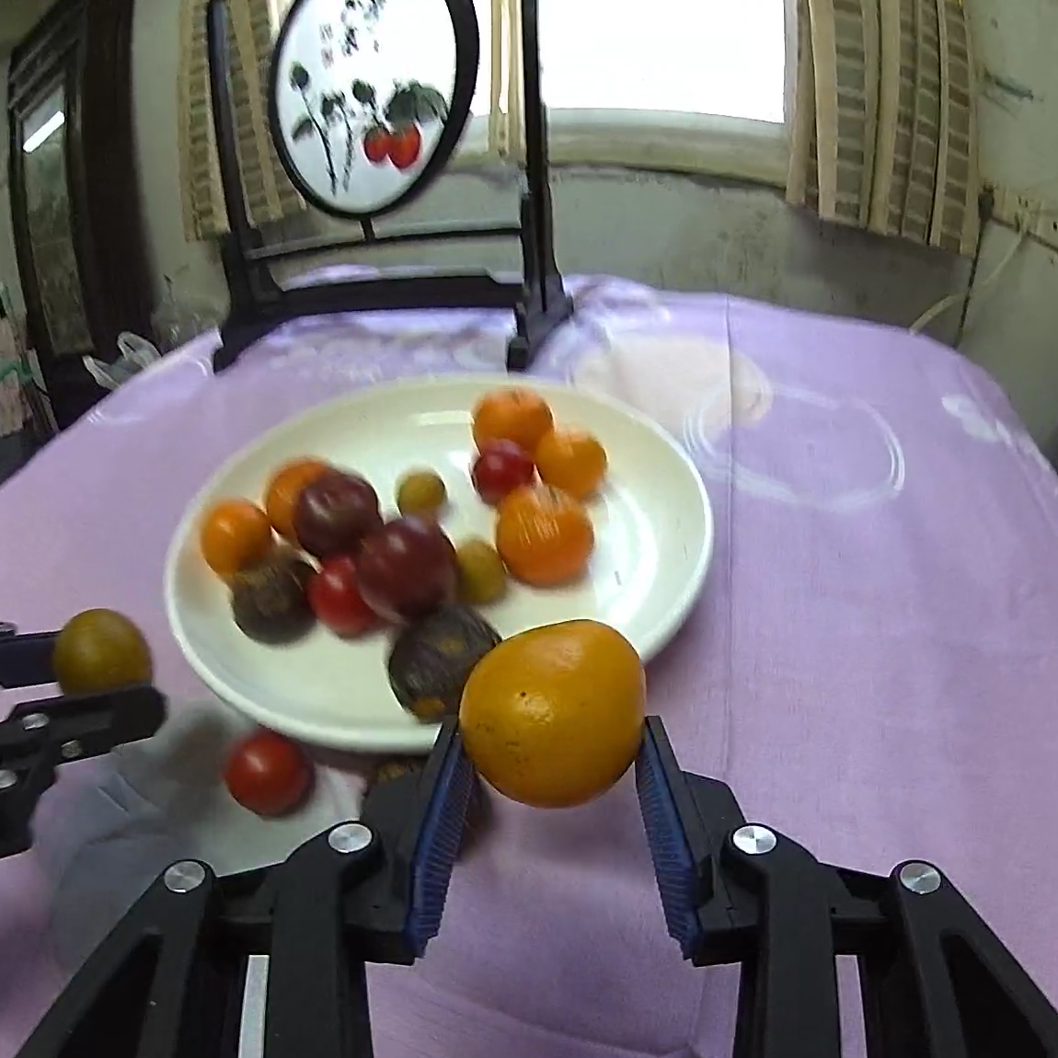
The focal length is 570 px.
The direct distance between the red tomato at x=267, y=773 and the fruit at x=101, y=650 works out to 3 inches.
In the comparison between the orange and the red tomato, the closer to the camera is the orange.
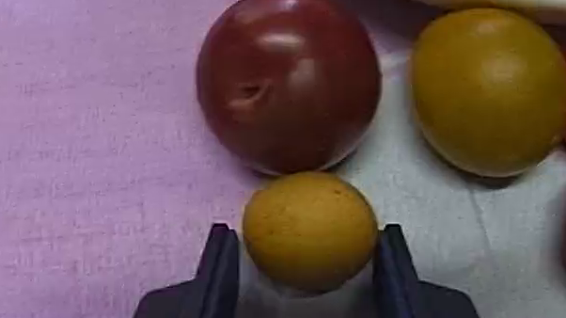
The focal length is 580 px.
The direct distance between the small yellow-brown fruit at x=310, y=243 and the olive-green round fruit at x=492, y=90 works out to 2 inches.
